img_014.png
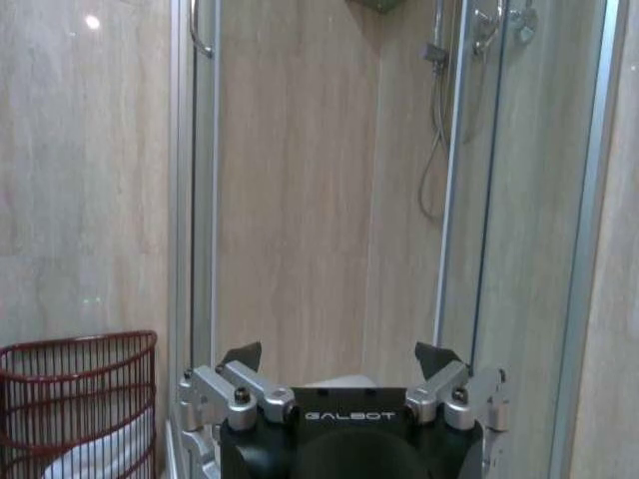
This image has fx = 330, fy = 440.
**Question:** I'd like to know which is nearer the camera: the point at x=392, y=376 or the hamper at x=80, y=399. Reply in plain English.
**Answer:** Of the point at x=392, y=376 and the hamper at x=80, y=399, the shallower in depth is the hamper at x=80, y=399.

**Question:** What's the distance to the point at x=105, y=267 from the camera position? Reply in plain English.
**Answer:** From where the picture was taken, the point at x=105, y=267 is about 1015 mm away.

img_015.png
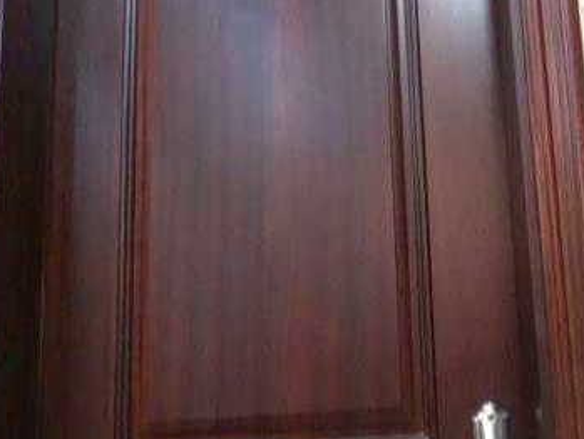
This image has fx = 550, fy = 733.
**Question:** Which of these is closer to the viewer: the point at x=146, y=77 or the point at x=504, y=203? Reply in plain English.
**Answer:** Of the point at x=146, y=77 and the point at x=504, y=203, the one in front from the camera's view is the point at x=504, y=203.

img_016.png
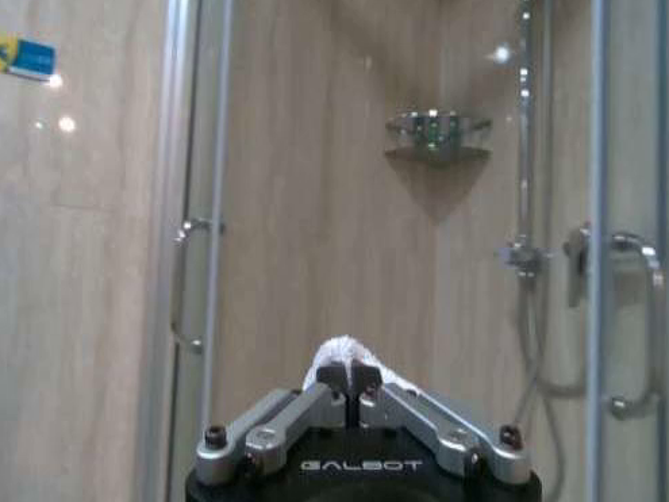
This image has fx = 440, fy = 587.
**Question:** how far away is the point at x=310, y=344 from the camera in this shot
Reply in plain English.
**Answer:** Looking through the camera, the point at x=310, y=344 is about 1184 mm away.

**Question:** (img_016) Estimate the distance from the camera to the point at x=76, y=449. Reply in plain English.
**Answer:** The point at x=76, y=449 appears at a camera distance of 936 mm.

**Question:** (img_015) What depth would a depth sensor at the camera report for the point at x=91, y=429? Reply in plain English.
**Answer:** The point at x=91, y=429 appears at a camera distance of 746 mm.

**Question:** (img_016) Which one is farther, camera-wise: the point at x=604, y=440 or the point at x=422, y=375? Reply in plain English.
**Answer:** In terms of distance to the camera, between the point at x=604, y=440 and the point at x=422, y=375 the larger belongs to the point at x=422, y=375.

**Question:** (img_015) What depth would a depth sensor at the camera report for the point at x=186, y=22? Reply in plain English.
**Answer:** The z-distance from the camera to the point at x=186, y=22 is 847 mm.

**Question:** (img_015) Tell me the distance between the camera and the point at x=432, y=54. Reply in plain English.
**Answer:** The z-distance from the camera to the point at x=432, y=54 is 747 mm.

